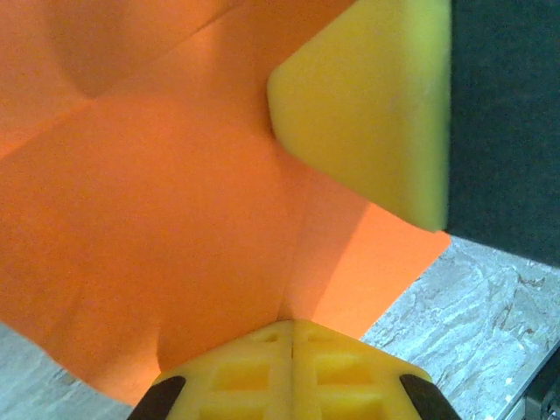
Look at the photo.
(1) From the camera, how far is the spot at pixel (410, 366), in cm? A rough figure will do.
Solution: 7
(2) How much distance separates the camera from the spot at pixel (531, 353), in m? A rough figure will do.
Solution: 0.21
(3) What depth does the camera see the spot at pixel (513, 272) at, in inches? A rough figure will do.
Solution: 6
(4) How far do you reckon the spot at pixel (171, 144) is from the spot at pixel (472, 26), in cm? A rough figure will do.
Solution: 5
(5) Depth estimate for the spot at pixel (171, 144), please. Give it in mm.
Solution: 65
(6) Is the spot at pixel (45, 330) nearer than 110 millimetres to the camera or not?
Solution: yes
